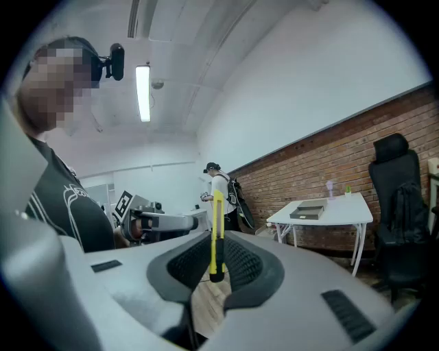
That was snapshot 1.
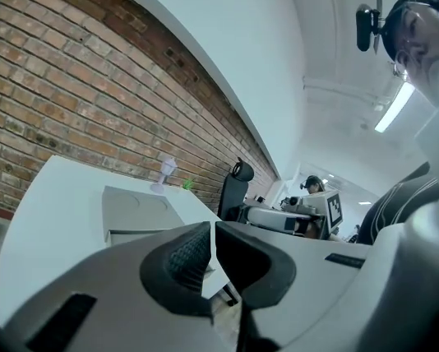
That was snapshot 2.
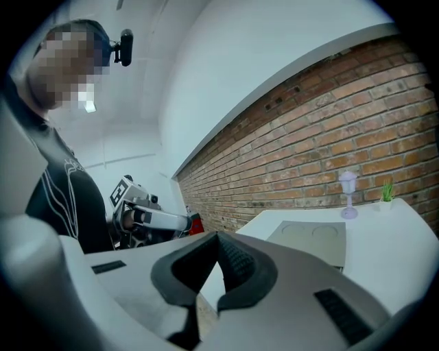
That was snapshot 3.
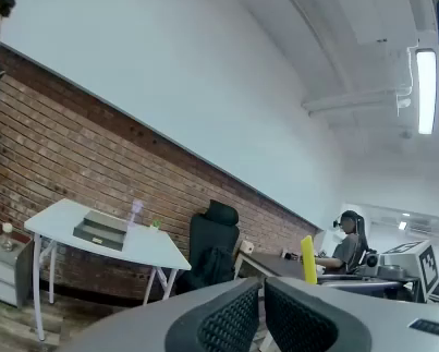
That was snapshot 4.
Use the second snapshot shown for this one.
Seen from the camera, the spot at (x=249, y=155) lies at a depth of 1.3 m.
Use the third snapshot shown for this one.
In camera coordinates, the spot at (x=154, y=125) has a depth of 2.2 m.
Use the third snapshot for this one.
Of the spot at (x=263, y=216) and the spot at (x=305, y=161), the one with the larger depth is the spot at (x=263, y=216).
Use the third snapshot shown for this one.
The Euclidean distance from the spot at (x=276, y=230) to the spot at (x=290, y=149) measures 0.4 m.
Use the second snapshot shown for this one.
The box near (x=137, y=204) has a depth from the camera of 0.3 m.
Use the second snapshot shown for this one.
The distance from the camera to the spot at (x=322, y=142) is 2.6 m.
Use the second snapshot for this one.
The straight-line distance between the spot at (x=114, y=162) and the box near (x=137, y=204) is 0.3 m.
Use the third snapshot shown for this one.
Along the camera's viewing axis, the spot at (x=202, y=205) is 1.5 m out.
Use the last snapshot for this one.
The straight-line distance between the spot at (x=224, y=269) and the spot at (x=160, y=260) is 0.6 m.
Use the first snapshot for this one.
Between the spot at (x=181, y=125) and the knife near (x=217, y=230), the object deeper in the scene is the spot at (x=181, y=125).
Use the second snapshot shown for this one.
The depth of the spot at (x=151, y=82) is 0.4 m.
